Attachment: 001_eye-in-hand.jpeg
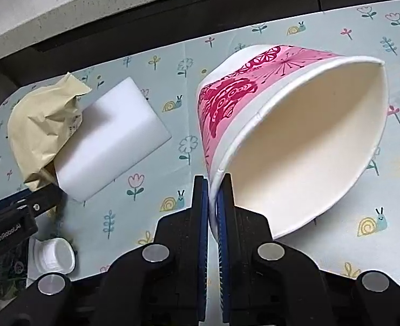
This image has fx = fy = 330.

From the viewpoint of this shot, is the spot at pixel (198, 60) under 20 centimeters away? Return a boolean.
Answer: False
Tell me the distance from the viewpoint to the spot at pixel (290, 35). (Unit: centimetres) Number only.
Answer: 28.6
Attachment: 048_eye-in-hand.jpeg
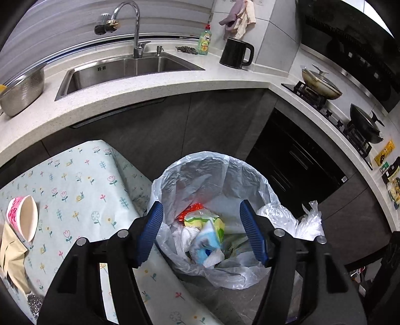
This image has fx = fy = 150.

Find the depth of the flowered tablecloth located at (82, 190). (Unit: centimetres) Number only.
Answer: 21.7
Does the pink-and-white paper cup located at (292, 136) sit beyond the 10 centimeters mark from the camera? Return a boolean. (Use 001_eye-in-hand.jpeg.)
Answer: True
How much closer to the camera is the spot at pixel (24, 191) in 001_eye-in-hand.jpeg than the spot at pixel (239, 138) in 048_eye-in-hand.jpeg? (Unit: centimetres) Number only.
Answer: 73.2
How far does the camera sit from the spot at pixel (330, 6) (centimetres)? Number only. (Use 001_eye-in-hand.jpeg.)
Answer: 34.8
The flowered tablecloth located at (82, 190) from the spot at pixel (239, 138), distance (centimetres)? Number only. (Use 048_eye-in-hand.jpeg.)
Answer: 93.8
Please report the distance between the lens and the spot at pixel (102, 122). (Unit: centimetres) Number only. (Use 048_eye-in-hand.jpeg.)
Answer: 35.1
